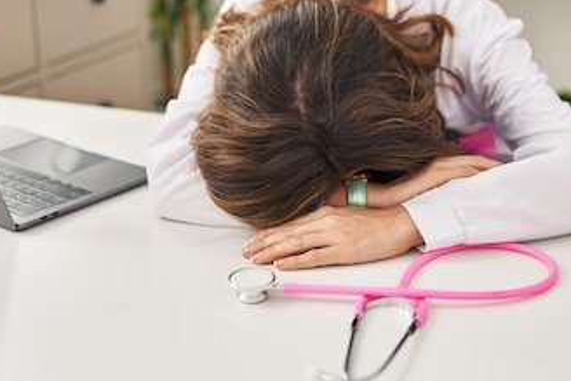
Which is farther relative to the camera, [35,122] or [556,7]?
[556,7]

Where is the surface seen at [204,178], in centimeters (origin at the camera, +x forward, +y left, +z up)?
(122, 10, 1)

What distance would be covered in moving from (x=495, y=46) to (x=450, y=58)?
67mm

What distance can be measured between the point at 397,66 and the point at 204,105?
0.94 ft

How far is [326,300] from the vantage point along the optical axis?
109cm

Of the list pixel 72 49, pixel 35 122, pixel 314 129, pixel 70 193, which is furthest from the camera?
pixel 72 49

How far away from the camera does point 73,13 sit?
256cm

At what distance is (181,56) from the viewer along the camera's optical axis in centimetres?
339

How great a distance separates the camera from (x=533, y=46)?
9.51 ft

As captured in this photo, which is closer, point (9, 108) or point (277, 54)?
point (277, 54)

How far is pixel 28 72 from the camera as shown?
7.98 feet

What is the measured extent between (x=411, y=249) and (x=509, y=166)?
6.4 inches

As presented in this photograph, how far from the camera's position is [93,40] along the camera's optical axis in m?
2.66

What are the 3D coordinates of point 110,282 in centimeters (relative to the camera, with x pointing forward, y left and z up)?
(114, 19, -10)

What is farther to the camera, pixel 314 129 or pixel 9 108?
pixel 9 108

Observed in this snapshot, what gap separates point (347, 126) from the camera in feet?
3.79

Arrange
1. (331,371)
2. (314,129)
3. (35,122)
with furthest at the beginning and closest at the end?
1. (35,122)
2. (314,129)
3. (331,371)

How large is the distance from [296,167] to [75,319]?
0.30 meters

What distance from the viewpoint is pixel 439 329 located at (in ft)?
3.35

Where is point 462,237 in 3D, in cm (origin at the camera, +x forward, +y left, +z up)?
(118, -21, -5)

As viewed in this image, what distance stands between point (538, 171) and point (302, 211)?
291 millimetres

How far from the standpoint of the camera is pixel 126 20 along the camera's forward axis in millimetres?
2804

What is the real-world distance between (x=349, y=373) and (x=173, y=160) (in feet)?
1.57
